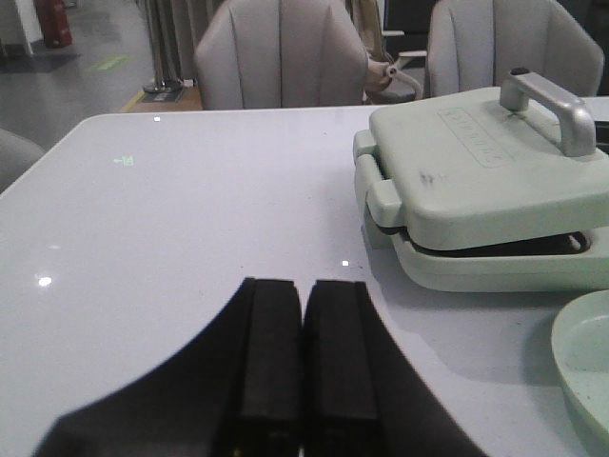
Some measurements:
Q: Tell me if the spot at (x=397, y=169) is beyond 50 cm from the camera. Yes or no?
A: No
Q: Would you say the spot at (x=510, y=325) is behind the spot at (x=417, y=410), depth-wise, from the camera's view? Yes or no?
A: Yes
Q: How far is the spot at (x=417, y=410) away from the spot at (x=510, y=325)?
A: 34.2 cm
